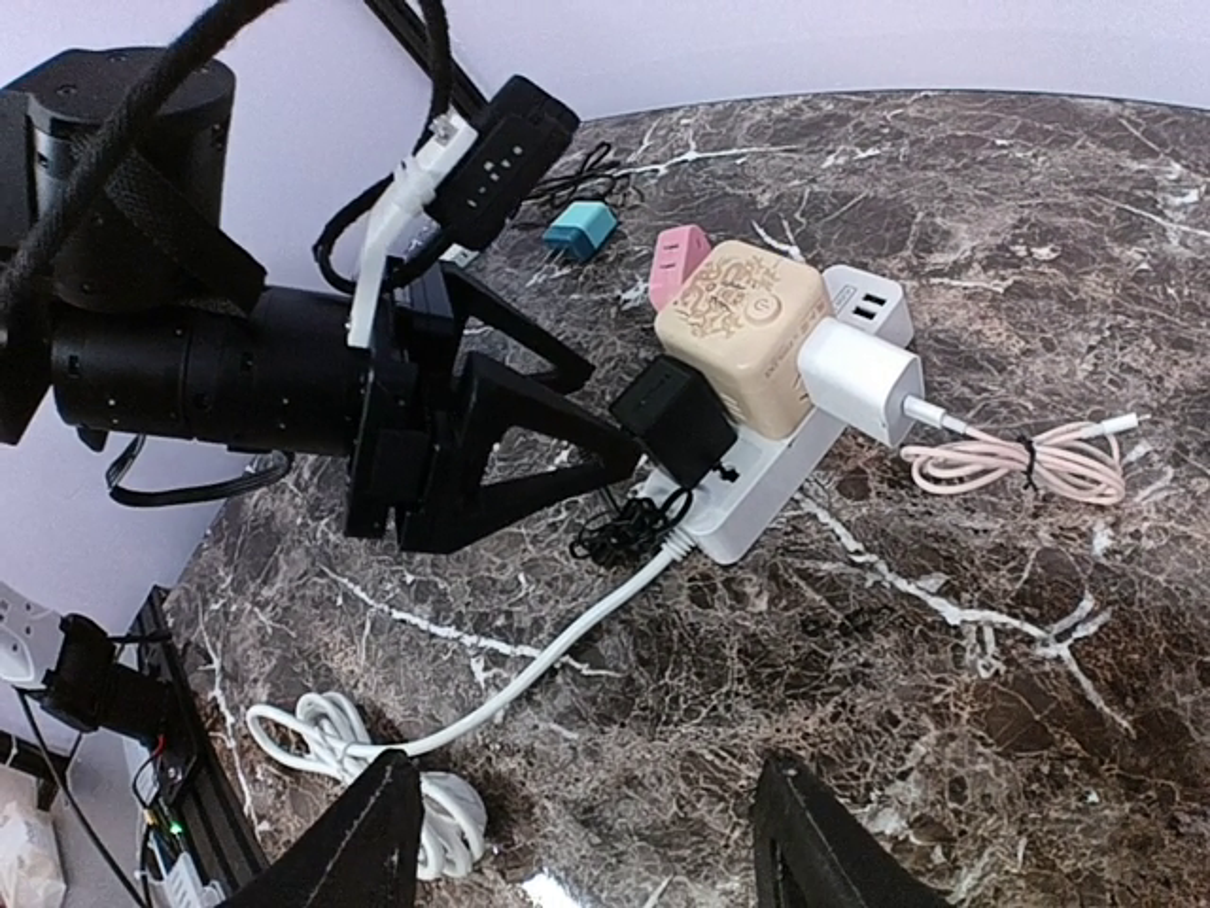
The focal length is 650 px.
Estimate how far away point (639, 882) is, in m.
0.228
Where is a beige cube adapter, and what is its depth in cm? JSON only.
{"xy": [738, 322], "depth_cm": 24.0}
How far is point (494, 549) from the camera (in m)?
0.376
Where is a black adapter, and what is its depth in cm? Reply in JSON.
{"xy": [670, 407], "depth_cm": 25.5}
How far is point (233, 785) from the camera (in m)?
0.389
